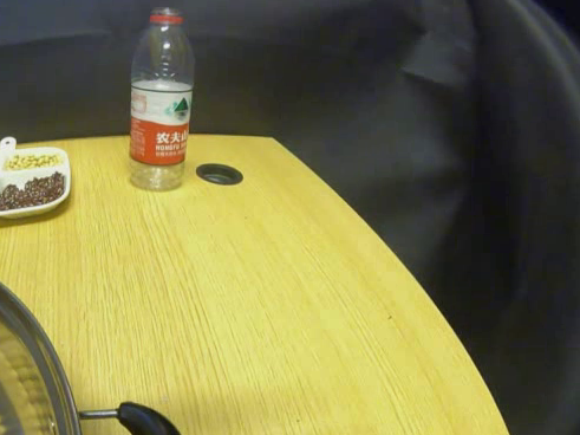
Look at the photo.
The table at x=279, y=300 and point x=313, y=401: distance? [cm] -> ~9.4 centimetres
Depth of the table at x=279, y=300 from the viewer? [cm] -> ~28.7 centimetres
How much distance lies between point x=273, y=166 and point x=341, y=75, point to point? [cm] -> ~23.6 centimetres
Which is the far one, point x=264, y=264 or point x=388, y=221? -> point x=388, y=221
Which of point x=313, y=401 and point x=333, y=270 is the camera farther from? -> point x=333, y=270
